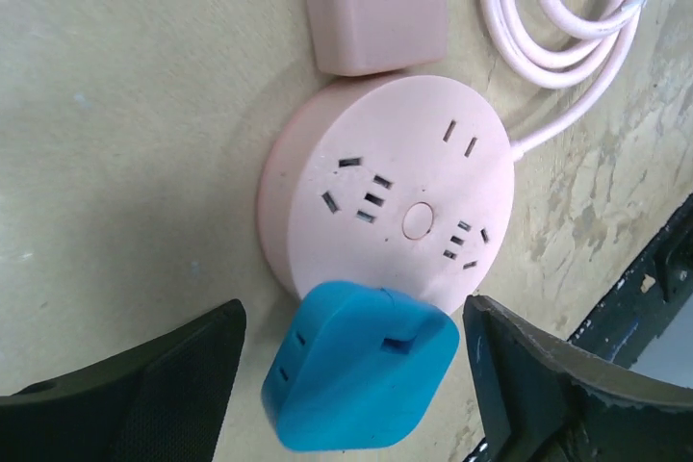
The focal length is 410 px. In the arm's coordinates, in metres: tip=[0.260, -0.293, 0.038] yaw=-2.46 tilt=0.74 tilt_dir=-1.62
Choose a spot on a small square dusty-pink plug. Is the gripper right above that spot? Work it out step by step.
Small square dusty-pink plug: at (377, 34)
Spot straight below the gripper: (360, 302)
Error right in the picture: about 0.005 m
Error up in the picture: about 0.087 m
Picture right, in the arm's axes = (cos(yaw), sin(yaw)) = (cos(-2.46), sin(-2.46)) = (-0.777, -0.630)
Picture up, in the arm's axes = (-sin(yaw), cos(yaw)) = (0.630, -0.777)
Move = error right * picture right + error up * picture up = 0.005 * (-0.777, -0.630) + 0.087 * (0.630, -0.777) = (0.051, -0.071) m
Goal = tip + move = (0.260, -0.293) + (0.051, -0.071) = (0.311, -0.364) m
Distance to move = sqrt(0.051^2 + (-0.071)^2) = 0.087 m
Lined up (within 0.02 m)? 0.087 >= 0.02, so no
